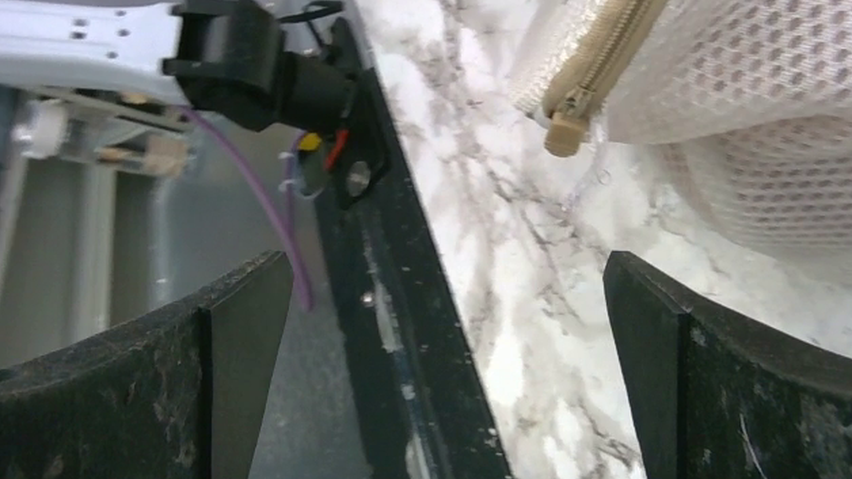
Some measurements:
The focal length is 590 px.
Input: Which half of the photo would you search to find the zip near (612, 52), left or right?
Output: right
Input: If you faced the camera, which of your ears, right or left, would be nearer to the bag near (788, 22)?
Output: left
